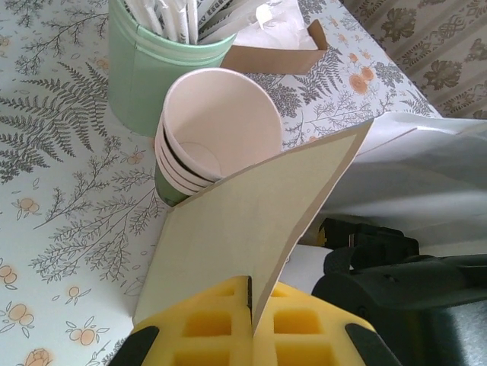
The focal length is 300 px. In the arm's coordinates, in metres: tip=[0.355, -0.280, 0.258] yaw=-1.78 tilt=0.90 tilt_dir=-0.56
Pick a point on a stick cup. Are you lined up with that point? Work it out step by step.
Stick cup: pixel (152, 75)
Going straight down, the gripper lands at: (157, 297)
Error right in the picture: about -0.035 m
Error up in the picture: about 0.171 m
Picture right, in the arm's axes = (cos(yaw), sin(yaw)) = (cos(-1.78), sin(-1.78)) = (-0.208, -0.978)
Picture up, in the arm's axes = (-sin(yaw), cos(yaw)) = (0.978, -0.208)
Move = error right * picture right + error up * picture up = -0.035 * (-0.208, -0.978) + 0.171 * (0.978, -0.208) = (0.175, -0.001) m
New position = tip + move = (0.355, -0.280) + (0.175, -0.001) = (0.530, -0.281) m
Length of the move = sqrt(0.175^2 + (-0.001)^2) = 0.175 m
Lined up (within 0.02 m)? 0.175 >= 0.02, so no
